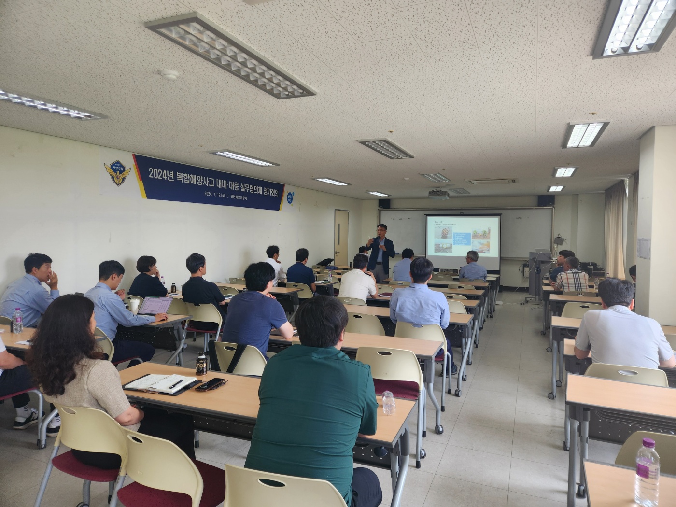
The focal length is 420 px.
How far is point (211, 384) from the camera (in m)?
2.268
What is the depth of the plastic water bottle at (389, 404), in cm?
199.4
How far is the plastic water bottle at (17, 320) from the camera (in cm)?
358.8
